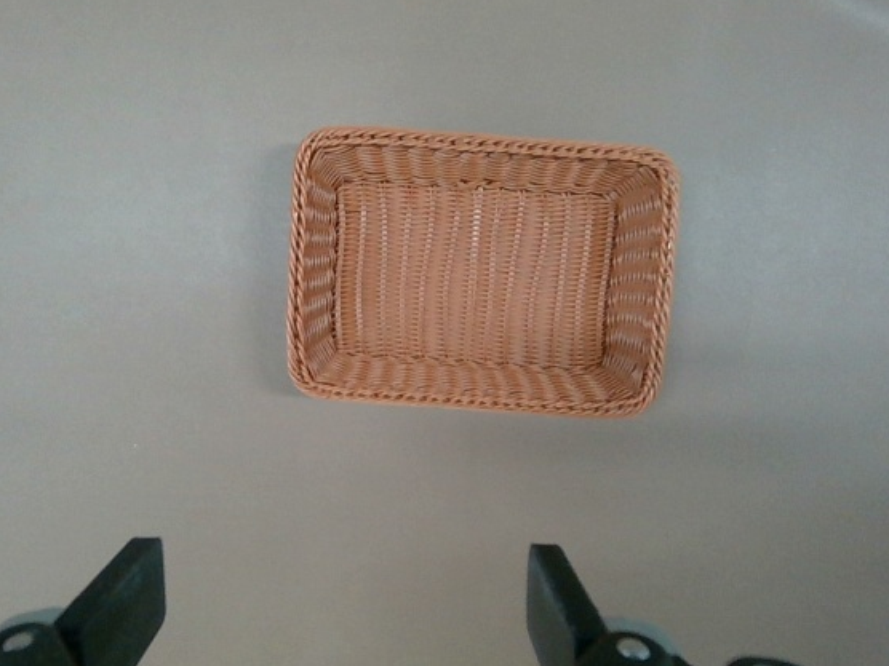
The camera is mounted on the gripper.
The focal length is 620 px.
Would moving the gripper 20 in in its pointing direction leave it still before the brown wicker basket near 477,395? no
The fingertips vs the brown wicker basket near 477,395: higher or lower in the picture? In the picture, the fingertips appear lower than the brown wicker basket near 477,395.
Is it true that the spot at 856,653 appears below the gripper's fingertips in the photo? Yes.
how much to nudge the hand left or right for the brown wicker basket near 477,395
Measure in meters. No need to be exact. 0.10 m to the right, roughly.
